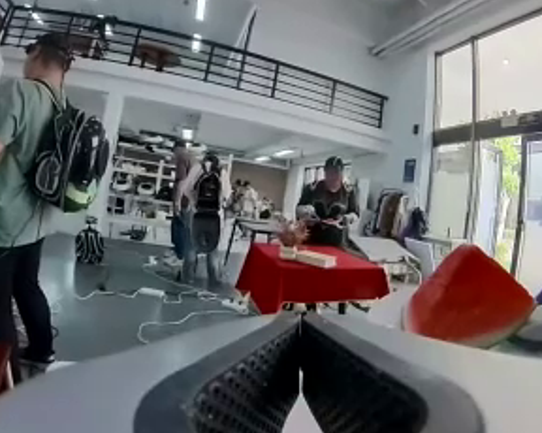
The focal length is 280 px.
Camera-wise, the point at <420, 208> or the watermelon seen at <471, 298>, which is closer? The watermelon seen at <471, 298>.
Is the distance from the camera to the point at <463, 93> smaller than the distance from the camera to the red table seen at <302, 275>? Nope.
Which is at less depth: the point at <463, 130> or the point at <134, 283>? The point at <134, 283>.
